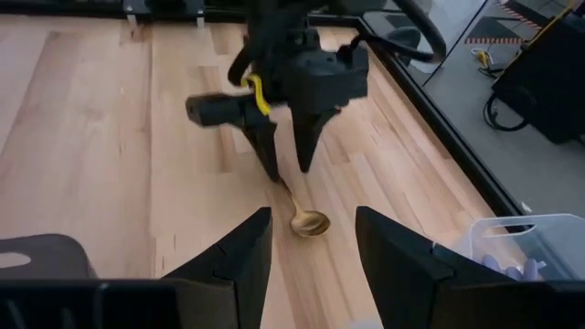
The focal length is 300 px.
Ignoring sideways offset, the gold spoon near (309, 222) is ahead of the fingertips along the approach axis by 16.1 centimetres.
